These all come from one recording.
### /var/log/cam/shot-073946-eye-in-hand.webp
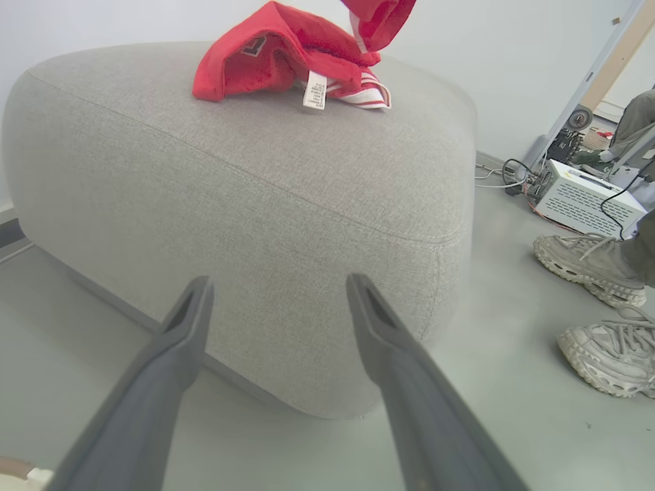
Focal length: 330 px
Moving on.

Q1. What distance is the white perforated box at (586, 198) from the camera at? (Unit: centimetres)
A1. Roughly 124.7 cm

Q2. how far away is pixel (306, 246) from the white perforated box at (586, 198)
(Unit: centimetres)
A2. Roughly 134.4 cm

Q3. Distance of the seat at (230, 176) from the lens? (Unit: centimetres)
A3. Roughly 28.8 cm

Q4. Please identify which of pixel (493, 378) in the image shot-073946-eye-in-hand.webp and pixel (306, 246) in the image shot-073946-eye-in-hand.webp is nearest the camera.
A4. Pixel (306, 246) in the image shot-073946-eye-in-hand.webp

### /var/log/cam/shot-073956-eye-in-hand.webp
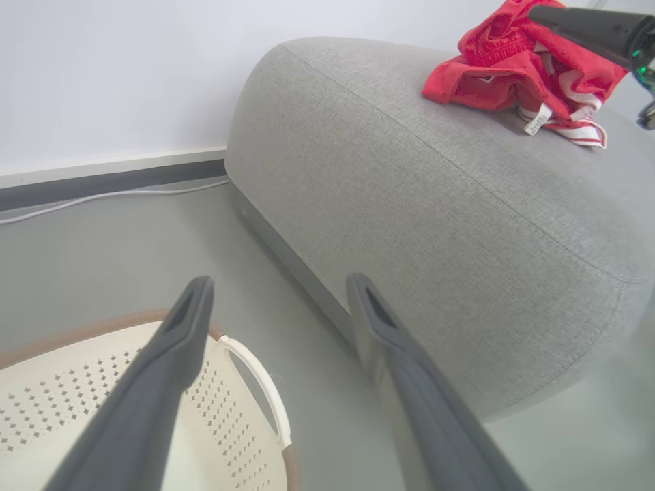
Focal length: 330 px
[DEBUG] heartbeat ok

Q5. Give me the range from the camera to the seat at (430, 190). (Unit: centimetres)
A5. Roughly 35.5 cm

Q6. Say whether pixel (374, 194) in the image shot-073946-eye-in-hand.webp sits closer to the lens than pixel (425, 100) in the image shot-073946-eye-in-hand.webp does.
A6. Yep

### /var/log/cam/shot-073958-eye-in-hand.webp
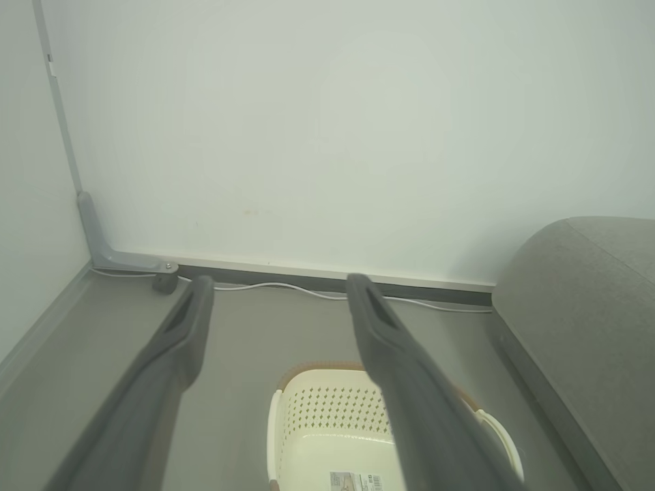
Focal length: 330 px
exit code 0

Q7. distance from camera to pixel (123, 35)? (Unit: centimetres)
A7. Roughly 57.8 cm

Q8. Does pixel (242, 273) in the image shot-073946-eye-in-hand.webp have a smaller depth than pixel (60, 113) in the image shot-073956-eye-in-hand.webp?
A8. Yep

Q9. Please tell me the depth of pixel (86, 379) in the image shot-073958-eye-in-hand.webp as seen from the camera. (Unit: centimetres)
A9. Roughly 57.7 cm

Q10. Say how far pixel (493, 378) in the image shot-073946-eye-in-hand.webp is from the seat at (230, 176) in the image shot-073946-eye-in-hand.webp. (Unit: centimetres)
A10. Roughly 60.9 cm

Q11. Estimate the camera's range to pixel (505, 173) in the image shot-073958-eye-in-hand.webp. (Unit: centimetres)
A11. Roughly 79.6 cm

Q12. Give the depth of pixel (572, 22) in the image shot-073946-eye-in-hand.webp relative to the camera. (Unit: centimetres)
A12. Roughly 125.0 cm

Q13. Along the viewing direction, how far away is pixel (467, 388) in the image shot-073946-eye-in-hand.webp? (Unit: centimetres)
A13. Roughly 59.7 cm

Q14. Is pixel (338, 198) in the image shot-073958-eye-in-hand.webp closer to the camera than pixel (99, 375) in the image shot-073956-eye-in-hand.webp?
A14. Nope

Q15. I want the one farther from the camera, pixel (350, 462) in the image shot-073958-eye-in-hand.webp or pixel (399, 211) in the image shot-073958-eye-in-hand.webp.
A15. Pixel (399, 211) in the image shot-073958-eye-in-hand.webp

